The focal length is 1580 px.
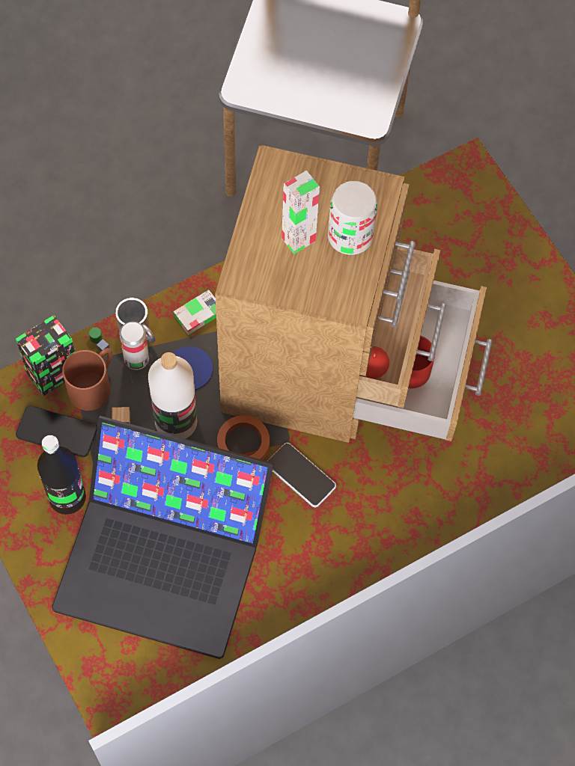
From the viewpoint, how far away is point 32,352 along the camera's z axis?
316.3 cm

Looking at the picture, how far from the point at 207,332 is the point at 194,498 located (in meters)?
0.413

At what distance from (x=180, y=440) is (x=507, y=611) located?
120.5cm

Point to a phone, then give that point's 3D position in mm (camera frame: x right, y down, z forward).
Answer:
(302, 475), at (30, 190, 3244)

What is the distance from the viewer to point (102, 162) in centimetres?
438.5

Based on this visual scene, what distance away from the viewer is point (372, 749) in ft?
12.314

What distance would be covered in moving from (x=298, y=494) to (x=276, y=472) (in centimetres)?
6.4

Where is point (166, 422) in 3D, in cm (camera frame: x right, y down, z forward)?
(-24.4, 7.9, 318.8)

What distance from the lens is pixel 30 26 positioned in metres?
4.563

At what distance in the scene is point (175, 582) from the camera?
3.143m

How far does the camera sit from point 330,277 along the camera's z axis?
282.3cm

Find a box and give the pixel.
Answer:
(46, 354)

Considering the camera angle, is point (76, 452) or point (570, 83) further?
point (570, 83)

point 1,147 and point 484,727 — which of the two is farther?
point 1,147

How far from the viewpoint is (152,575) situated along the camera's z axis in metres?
3.147

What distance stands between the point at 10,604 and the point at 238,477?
104.6cm

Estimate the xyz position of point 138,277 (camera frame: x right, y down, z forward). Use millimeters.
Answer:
(-399, -282, 4244)

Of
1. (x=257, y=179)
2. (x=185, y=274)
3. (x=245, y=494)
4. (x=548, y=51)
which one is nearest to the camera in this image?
(x=257, y=179)

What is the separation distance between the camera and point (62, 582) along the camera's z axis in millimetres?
3139
